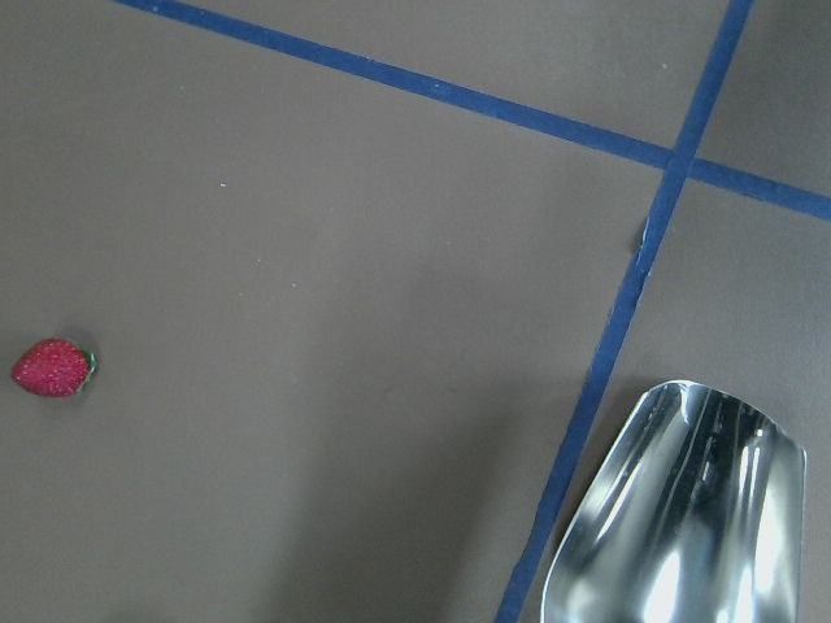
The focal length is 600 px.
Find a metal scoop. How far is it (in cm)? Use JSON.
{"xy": [684, 532], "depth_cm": 25.8}
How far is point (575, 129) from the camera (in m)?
0.29
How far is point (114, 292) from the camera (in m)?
0.33
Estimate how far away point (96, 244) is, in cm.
32.9
